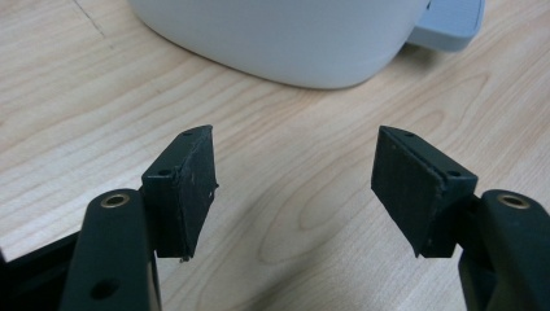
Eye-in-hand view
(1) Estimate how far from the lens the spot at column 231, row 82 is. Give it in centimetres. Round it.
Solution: ~16cm
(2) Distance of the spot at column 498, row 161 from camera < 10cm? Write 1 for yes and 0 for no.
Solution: 0
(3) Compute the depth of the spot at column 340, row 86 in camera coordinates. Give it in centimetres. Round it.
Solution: ~15cm
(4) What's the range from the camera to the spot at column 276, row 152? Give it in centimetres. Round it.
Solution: ~14cm
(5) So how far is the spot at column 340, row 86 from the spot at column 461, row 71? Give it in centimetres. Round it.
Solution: ~8cm
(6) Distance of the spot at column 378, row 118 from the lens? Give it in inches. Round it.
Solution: ~6in
